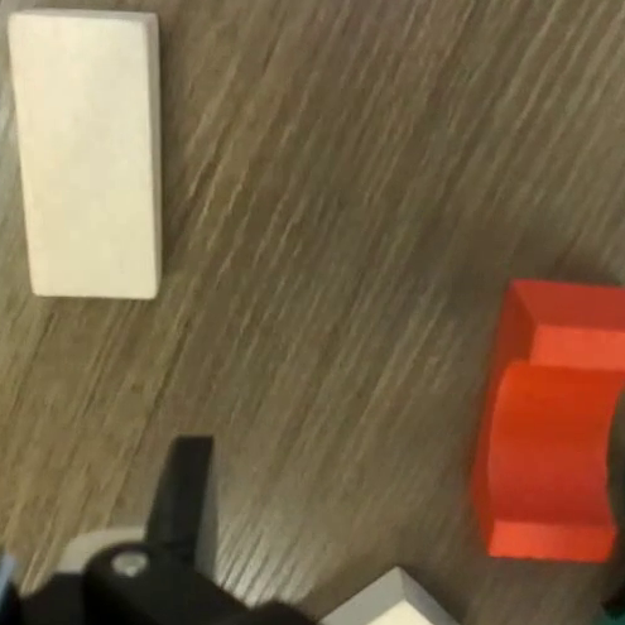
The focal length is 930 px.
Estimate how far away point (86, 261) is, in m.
0.20
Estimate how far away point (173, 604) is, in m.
0.10
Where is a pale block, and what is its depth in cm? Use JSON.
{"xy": [91, 152], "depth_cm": 19.4}
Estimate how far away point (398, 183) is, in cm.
21.3
